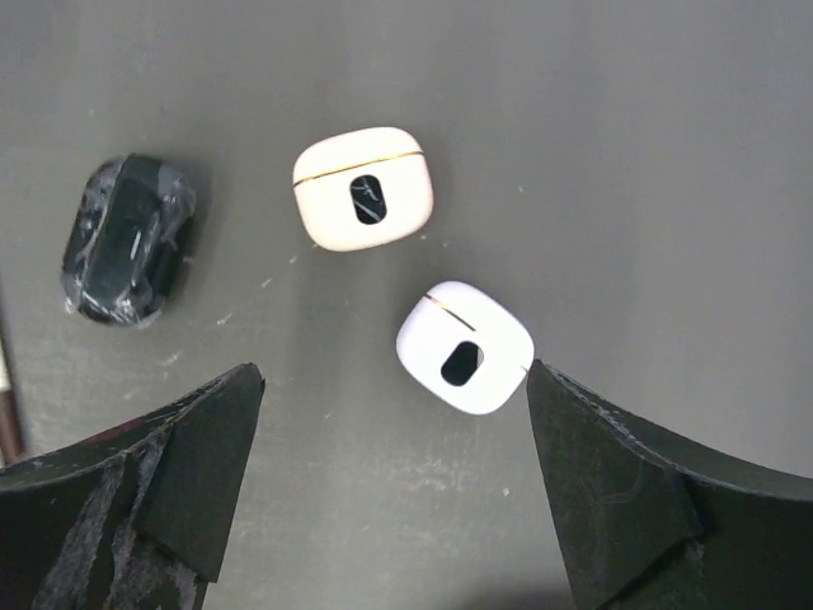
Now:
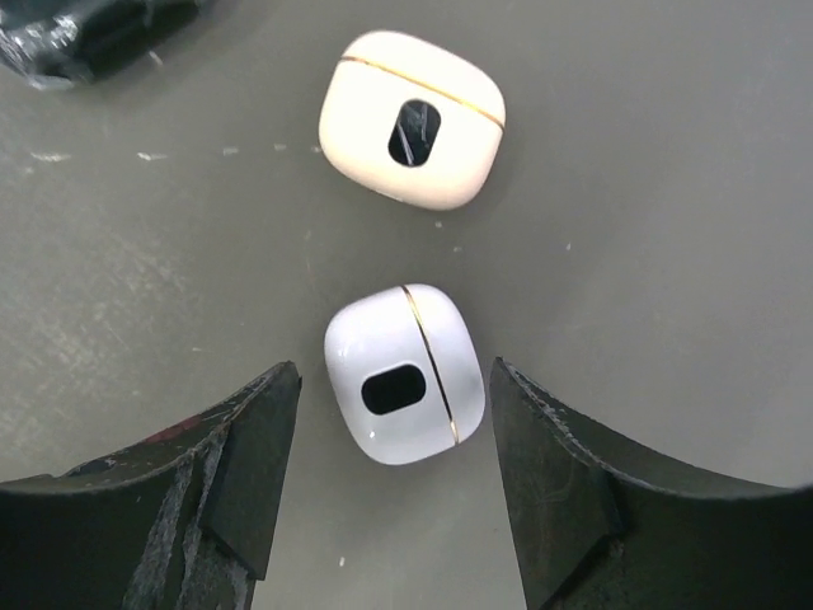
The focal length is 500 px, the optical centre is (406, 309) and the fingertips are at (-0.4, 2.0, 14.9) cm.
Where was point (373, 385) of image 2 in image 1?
[447, 368]
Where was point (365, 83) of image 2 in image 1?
[319, 190]
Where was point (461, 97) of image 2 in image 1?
[382, 156]
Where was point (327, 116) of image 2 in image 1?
[308, 225]
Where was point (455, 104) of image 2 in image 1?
[381, 163]
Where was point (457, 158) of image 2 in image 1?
[406, 193]
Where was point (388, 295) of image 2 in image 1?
[420, 307]
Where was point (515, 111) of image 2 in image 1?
[426, 128]
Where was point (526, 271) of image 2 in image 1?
[501, 226]
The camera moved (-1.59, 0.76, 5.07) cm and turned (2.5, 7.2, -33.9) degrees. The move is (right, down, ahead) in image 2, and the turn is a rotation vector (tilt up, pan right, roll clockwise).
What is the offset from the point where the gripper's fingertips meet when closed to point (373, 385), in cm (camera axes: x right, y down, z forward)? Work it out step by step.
Match in image 1: (447, 368)
Lens distortion: small
Without the rotation = (447, 368) rotated by (-2.5, -7.2, 33.9) degrees = (341, 384)
Shift in x = 341 - 373 = -32 px
Pixels from centre = 341 - 406 = -65 px
Depth = (focal length · move right - pixels from centre · move ahead) / shift = (500 · (-1.59) - (-65) · 5.07) / (-32) = (-795 - (-329.55)) / (-32) = -465.45 / (-32) = 14.5 cm
Right of the camera = (x - centre x) · depth / focal length = (373 - 406) · 14.5 / 500 = -1.0 cm
Down from the camera = (y - centre y) · depth / focal length = (385 - 309) · 14.5 / 500 = 2.2 cm
From the fingertips = (right, down, depth) - fingertips = (-1.0, 2.2, 14.5) - (-0.4, 2.0, 14.9) = (-0.6, 0.2, -0.4) cm
Would the fingertips close on that exact spot? yes
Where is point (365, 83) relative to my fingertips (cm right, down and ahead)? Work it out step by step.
Match in image 1: (319, 190)
Lens distortion: small
Without the rotation = (319, 190) rotated by (-2.5, -7.2, 33.9) degrees = (334, 163)
Shift in y = 163 - 83 = 80 px
Pixels from centre = 163 - 309 = -146 px
Depth = (focal length · move down - pixels from centre · move ahead) / shift = (500 · 0.76 - (-146) · 5.07) / 80 = (380 - (-740.22)) / 80 = 1120.22 / 80 = 14.0 cm
Right of the camera = (x - centre x) · depth / focal length = (365 - 406) · 14.0 / 500 = -1.1 cm
Down from the camera = (y - centre y) · depth / focal length = (83 - 309) · 14.0 / 500 = -6.3 cm
From the fingertips = (right, down, depth) - fingertips = (-1.1, -6.3, 14.0) - (-0.4, 2.0, 14.9) = (-0.7, -8.3, -0.9) cm
Would the fingertips close on that exact spot? no
